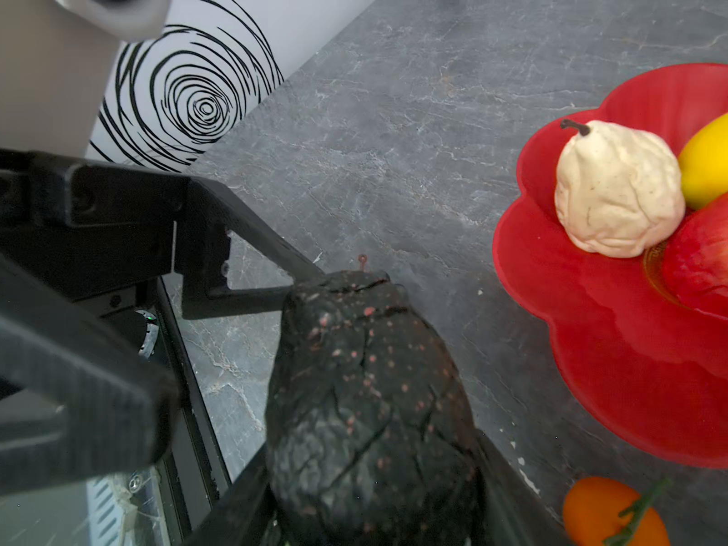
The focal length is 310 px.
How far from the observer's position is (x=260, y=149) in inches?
17.76

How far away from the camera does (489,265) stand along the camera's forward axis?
0.249 metres

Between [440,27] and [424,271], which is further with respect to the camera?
[440,27]

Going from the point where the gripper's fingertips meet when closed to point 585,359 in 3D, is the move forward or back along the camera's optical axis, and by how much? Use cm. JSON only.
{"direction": "forward", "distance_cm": 7.3}

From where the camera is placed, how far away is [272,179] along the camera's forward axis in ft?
1.345

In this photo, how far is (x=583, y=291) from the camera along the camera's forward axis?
21.1 cm

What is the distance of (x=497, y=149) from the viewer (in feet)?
0.976

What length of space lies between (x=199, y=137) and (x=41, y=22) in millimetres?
543

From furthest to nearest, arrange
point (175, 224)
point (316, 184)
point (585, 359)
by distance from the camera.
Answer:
point (316, 184) → point (585, 359) → point (175, 224)

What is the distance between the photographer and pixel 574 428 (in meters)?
0.185

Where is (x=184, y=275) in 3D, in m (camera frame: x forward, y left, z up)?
(0.142, 0.081, -0.001)

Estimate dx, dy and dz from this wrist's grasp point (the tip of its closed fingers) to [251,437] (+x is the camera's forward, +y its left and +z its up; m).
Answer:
(0.166, 0.096, -0.079)

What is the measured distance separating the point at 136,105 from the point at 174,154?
0.082 m

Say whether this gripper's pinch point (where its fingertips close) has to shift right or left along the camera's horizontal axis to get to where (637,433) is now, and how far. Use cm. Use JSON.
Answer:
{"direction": "right", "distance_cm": 12.5}

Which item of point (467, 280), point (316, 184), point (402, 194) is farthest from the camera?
point (316, 184)

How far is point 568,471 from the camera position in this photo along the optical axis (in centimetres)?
17.8

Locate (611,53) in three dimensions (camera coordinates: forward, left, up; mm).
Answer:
(298, -250, 208)

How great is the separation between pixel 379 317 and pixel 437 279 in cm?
19.2

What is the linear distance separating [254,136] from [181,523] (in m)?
0.443

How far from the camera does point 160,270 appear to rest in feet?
0.475

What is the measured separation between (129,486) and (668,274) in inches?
17.14

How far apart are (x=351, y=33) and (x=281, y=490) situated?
2.006ft

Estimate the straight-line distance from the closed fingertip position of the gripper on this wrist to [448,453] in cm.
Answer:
3.6

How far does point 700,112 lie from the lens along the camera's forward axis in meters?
0.204

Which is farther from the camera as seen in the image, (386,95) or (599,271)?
(386,95)

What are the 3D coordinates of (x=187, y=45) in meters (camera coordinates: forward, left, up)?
(0.479, 0.272, 0.329)

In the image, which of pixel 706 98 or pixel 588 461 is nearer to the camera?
pixel 588 461
